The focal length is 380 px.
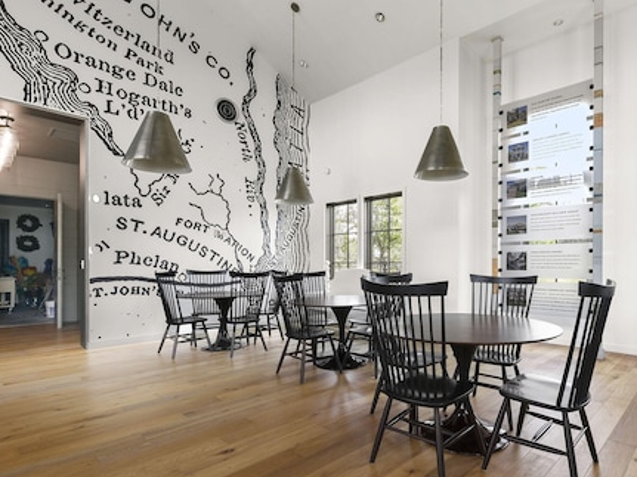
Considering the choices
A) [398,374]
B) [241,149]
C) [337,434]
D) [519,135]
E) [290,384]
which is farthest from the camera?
[241,149]

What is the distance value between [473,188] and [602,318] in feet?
12.9

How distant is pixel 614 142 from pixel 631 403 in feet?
10.1

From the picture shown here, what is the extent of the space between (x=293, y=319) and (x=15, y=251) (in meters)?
7.18

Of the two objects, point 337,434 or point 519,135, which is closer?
point 337,434

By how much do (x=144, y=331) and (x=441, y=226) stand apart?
14.0 feet

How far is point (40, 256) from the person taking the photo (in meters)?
8.69

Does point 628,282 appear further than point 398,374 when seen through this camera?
Yes

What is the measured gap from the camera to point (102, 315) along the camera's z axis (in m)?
5.21

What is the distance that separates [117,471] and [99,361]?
8.99ft

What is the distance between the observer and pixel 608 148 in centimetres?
412

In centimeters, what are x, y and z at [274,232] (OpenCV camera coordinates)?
(-69, -9, 681)

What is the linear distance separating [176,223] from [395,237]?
3188mm

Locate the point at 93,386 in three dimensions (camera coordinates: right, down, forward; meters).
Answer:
(-1.90, 1.29, 3.62)

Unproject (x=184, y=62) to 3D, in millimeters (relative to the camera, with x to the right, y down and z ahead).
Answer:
(-1844, -2505, 5982)

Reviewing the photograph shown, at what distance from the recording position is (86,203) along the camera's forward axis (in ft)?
17.1

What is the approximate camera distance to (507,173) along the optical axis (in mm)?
5065

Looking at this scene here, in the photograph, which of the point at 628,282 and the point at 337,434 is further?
the point at 628,282

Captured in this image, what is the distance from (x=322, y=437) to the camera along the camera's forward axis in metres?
2.32

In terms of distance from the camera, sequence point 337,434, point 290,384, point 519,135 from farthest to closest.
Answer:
point 519,135 > point 290,384 > point 337,434

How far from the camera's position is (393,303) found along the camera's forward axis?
6.78 ft

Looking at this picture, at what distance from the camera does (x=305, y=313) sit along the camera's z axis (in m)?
3.44

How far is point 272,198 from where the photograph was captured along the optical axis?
22.4ft
